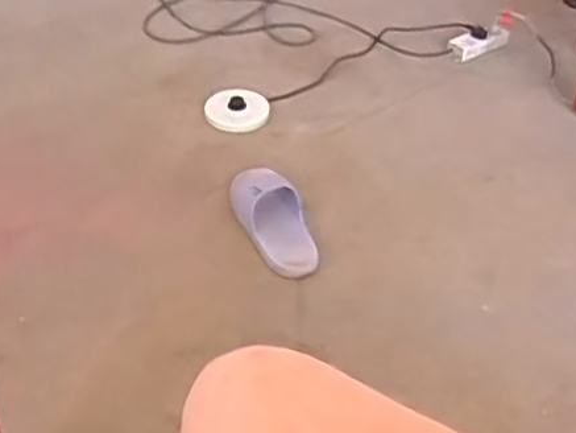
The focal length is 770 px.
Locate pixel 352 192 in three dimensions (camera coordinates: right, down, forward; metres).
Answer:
(0.110, -0.042, 1.314)

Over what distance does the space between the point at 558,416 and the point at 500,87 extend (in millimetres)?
755

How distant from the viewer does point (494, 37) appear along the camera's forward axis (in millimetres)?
1650

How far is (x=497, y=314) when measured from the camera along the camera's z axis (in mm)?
1149

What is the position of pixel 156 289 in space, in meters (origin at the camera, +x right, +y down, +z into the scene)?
(-0.201, 0.112, 1.171)

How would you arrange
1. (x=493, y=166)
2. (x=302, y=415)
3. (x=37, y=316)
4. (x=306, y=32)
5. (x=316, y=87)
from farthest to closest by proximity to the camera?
1. (x=306, y=32)
2. (x=316, y=87)
3. (x=493, y=166)
4. (x=37, y=316)
5. (x=302, y=415)

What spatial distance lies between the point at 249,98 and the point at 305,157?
201 millimetres

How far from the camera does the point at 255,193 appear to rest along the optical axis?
1.227 metres

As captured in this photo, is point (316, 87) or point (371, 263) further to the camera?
point (316, 87)

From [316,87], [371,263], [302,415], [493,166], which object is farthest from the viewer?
[316,87]

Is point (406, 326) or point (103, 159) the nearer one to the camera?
point (406, 326)

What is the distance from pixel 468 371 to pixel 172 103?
29.41 inches

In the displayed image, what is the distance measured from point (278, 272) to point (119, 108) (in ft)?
1.554

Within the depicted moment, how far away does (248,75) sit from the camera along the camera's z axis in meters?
1.583

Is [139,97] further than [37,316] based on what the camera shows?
Yes

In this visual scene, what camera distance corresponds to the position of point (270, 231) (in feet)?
3.952

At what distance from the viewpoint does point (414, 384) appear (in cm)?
107.4

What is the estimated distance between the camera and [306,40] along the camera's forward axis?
65.70 inches

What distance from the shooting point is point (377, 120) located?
1444 mm

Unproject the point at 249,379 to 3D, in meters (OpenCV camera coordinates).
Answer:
(-0.025, 0.108, 0.509)

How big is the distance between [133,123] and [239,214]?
0.309 meters

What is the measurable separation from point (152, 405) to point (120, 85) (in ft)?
2.287

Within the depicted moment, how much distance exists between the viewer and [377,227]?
4.182ft
